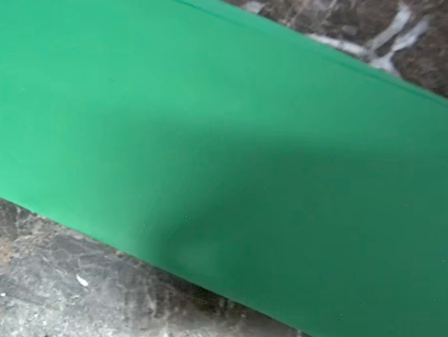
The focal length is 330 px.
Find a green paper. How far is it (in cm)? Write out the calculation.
Pixel: (124, 103)
Endpoints: (198, 284), (305, 37)
Span in the image = √((305 − 198)² + (284 − 37)²) = 269 px
Physical span ≈ 10.9 cm
Depth = focal length × physical span ÷ span in the image = 330 × 10.9 ÷ 269 = 13.4 cm
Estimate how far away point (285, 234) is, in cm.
14.2
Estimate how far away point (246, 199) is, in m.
0.142
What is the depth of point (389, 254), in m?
0.140
